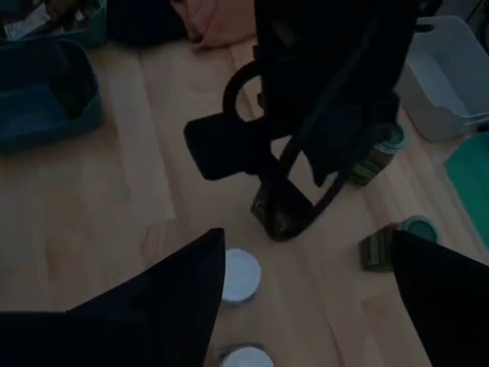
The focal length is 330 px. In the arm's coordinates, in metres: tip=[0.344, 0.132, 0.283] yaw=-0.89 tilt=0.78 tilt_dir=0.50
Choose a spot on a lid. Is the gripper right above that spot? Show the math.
Lid: at (242, 265)
Going straight down, the gripper lands at: (255, 295)
Offset right in the picture ≈ -0.012 m
Offset up in the picture ≈ 0.025 m
Picture right, in the arm's axes = (cos(yaw), sin(yaw)) = (cos(-0.89), sin(-0.89)) = (0.629, -0.777)
Picture up, in the arm's axes = (-sin(yaw), cos(yaw)) = (0.777, 0.629)
Move = offset right × picture right + offset up × picture up = -0.012 × (0.629, -0.777) + 0.025 × (0.777, 0.629) = (0.012, 0.025) m
Goal = tip + move = (0.344, 0.132) + (0.012, 0.025) = (0.356, 0.157) m
Length of the move = √(0.012² + 0.025²) = 0.028 m
Lined up (within 0.02 m)? 0.028 ≥ 0.02, so no
